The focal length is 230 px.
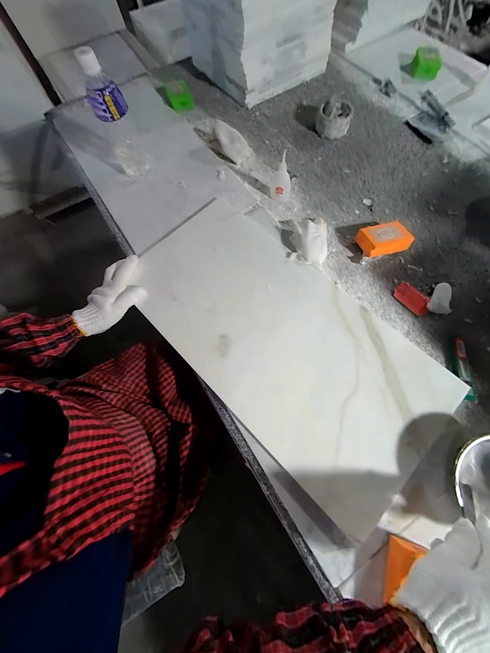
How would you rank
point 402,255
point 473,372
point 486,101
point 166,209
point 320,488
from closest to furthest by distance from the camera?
1. point 320,488
2. point 473,372
3. point 402,255
4. point 166,209
5. point 486,101

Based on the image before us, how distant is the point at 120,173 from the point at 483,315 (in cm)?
87.7

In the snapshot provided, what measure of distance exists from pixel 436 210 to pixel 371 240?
218 mm

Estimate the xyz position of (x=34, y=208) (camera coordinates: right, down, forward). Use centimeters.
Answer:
(-141.8, -79.6, 153.2)

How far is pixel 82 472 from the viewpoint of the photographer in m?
0.22

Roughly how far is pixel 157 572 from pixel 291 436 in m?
0.41

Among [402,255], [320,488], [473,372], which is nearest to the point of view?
[320,488]

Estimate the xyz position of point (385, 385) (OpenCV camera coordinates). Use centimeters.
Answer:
(23.6, 9.8, 38.2)

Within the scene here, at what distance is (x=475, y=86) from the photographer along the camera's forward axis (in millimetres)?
633

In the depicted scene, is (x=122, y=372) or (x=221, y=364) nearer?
(x=221, y=364)

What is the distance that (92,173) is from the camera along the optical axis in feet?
2.00

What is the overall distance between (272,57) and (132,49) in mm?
1651

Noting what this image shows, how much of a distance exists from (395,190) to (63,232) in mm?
1979

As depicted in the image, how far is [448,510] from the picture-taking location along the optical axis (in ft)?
1.08

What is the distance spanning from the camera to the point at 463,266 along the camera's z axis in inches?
18.48

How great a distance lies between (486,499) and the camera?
0.31m

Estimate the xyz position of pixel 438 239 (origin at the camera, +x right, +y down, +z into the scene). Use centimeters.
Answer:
(42.4, -19.1, 49.7)

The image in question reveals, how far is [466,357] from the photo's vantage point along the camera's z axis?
0.41 m

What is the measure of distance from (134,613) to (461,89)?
1.50 metres

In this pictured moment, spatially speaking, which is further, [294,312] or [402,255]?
[402,255]

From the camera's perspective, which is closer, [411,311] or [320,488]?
[320,488]

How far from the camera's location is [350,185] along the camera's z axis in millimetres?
548

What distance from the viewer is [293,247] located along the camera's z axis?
1.582 ft
